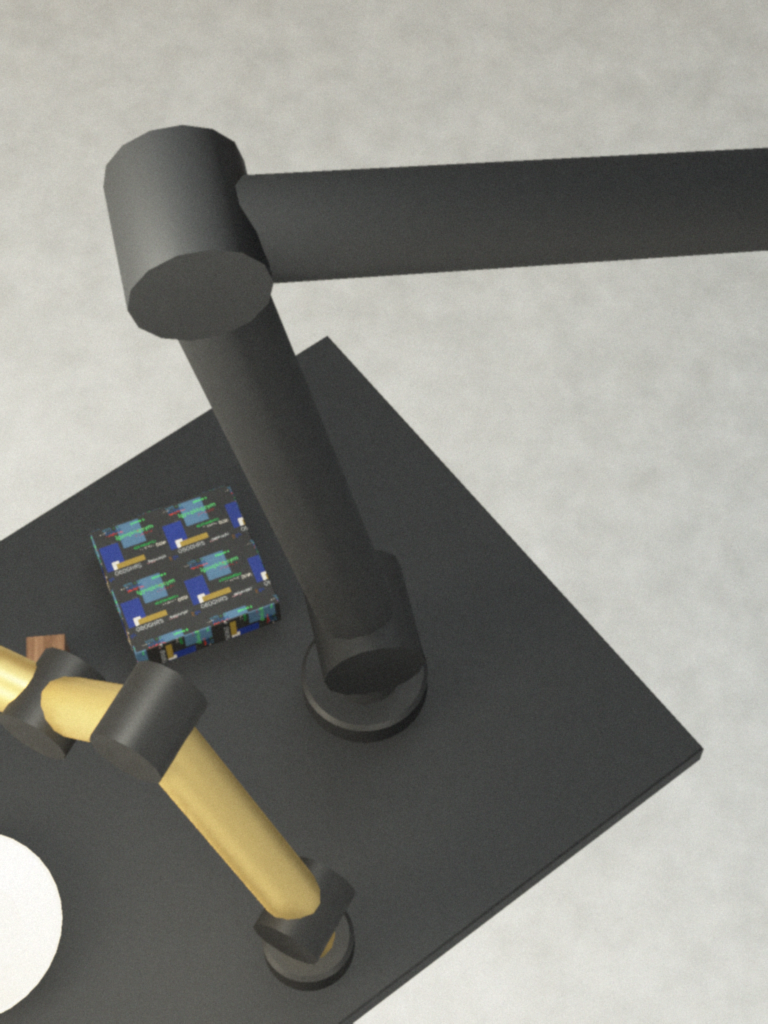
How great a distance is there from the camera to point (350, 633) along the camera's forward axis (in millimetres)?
1643

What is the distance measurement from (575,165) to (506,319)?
1803 mm

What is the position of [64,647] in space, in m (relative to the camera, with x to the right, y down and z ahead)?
(-0.294, 0.124, 1.804)

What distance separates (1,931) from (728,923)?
1.170m

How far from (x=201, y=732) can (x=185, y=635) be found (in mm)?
90

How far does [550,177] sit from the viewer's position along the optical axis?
4.008ft

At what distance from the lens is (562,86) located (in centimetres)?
326.4

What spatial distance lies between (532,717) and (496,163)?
0.709 meters

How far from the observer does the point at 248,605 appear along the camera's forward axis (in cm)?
182.0

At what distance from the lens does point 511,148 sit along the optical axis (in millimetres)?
3199

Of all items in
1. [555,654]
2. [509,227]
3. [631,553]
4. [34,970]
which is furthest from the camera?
[631,553]

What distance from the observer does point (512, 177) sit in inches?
47.89

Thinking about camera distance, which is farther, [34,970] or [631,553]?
[631,553]

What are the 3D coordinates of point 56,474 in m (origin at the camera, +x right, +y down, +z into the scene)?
(-0.483, -0.055, 2.899)

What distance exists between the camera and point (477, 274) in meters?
3.075

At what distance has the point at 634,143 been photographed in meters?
3.203

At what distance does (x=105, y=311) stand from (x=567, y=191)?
6.256ft

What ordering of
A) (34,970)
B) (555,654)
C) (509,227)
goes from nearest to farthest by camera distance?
(509,227)
(34,970)
(555,654)

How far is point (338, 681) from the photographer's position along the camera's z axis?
1.683m

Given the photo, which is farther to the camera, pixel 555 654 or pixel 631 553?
pixel 631 553

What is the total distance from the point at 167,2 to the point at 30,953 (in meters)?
2.091

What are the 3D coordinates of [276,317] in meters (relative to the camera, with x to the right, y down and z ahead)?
(-0.070, -0.126, 1.273)
